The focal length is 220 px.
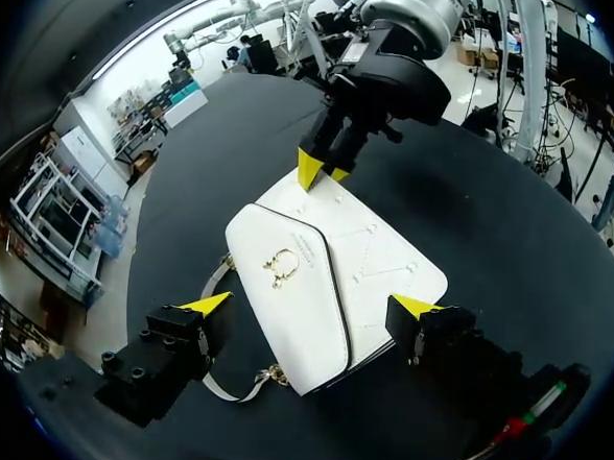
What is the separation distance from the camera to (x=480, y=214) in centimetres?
19.6

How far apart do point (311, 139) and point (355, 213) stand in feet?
0.266

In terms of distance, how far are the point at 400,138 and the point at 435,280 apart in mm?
177

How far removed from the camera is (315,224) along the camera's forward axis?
200 mm

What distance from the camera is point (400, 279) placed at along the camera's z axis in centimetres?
14.0

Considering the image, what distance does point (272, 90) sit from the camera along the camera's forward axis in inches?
28.74

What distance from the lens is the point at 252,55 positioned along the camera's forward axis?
321.3 cm

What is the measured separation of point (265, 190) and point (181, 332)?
305 millimetres

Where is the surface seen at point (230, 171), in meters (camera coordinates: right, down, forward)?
(-0.162, -0.122, 0.436)

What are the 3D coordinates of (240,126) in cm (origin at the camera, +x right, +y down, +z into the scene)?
(-19.8, -30.5, 58.4)

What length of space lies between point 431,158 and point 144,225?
64.5 centimetres

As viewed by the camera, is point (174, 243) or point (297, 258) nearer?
point (297, 258)

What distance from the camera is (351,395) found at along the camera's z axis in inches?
5.93

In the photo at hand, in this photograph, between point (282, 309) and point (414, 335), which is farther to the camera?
point (282, 309)

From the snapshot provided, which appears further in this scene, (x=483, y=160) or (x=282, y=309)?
(x=483, y=160)

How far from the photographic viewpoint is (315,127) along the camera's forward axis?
0.629 ft

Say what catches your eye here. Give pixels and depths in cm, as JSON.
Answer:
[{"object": "bag", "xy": [336, 286], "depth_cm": 16.0}]

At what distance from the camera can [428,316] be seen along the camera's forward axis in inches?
2.80
